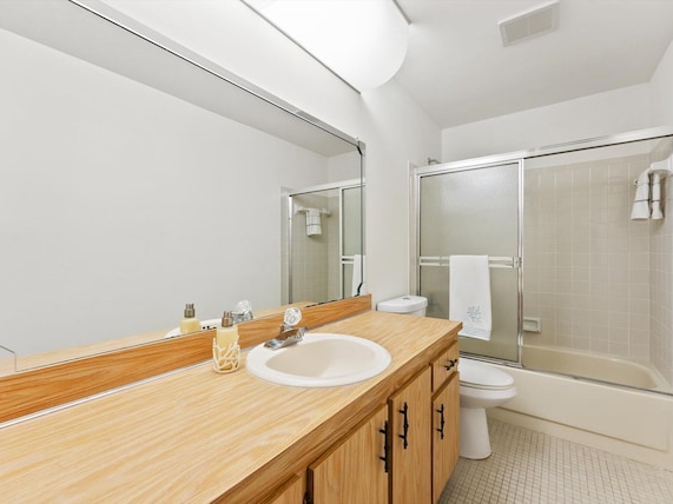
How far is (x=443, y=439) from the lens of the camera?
1281mm

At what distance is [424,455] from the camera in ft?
3.67

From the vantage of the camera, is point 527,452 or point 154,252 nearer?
point 154,252

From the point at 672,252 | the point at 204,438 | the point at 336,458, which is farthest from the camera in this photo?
the point at 672,252

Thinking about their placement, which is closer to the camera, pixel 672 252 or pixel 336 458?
pixel 336 458

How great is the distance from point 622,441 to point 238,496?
2242mm

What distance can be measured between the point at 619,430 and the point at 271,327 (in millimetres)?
2021

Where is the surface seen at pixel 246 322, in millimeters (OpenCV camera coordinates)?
(-317, 248, 1137)

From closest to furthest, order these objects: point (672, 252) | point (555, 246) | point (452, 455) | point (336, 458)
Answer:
point (336, 458) < point (452, 455) < point (672, 252) < point (555, 246)

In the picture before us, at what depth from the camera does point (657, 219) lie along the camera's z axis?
6.49ft

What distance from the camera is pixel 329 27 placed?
1279mm

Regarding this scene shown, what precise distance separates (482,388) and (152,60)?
1.95 meters

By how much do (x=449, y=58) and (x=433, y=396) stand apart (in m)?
1.95

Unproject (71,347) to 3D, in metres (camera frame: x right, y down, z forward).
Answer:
(-0.62, 0.22, 0.76)

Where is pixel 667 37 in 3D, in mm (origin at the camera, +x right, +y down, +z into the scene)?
(1852, -1204, 1735)

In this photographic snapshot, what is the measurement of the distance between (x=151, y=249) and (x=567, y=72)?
2.68 m

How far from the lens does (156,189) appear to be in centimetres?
92

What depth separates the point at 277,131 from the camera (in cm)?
130

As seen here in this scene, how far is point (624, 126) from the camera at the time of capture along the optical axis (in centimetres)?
231

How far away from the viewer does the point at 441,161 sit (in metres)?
3.05

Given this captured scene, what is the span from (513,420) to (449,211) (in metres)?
1.50

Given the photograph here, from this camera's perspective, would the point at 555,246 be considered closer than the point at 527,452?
No

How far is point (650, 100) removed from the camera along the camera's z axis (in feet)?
7.23
